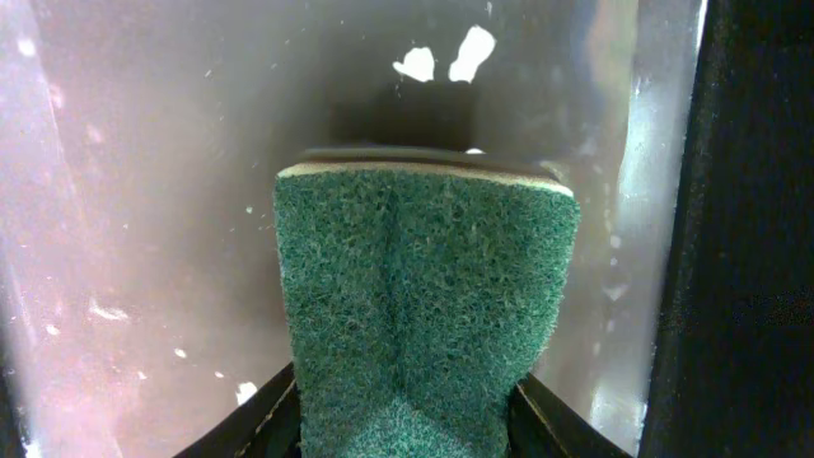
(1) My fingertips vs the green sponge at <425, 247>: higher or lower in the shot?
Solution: lower
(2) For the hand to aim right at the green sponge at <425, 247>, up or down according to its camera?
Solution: up
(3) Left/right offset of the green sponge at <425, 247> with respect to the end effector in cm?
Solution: 0.4 centimeters to the right
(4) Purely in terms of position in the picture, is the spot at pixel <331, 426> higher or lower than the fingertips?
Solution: lower
